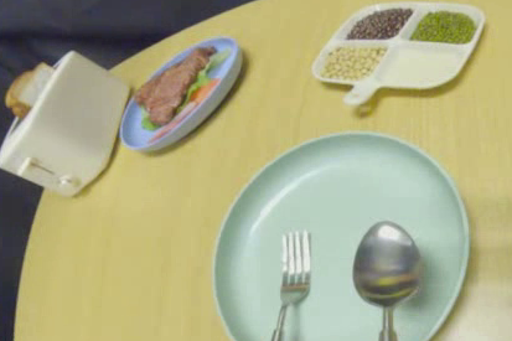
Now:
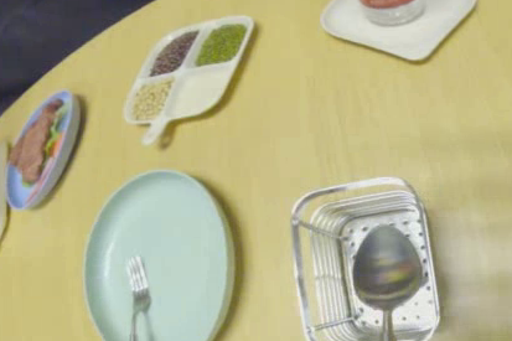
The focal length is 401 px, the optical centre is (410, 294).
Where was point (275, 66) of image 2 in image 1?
[510, 64]
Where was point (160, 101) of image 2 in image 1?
[366, 65]
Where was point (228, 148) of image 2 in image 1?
[454, 132]
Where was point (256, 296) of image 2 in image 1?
[478, 313]
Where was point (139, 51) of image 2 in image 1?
[332, 15]
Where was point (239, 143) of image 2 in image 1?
[468, 131]
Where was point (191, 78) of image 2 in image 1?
[408, 51]
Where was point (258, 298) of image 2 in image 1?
[481, 315]
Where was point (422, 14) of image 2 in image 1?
out of view
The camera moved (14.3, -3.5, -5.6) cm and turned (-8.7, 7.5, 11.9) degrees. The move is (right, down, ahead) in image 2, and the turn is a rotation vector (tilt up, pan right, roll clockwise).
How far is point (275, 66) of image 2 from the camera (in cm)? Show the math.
Match in image 1: (510, 64)
Lens distortion: too large to triangulate
Estimated depth ~ 33.0 cm
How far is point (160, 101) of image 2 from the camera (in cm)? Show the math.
Match in image 1: (366, 65)
Lens distortion: too large to triangulate
Estimated depth ~ 33.5 cm
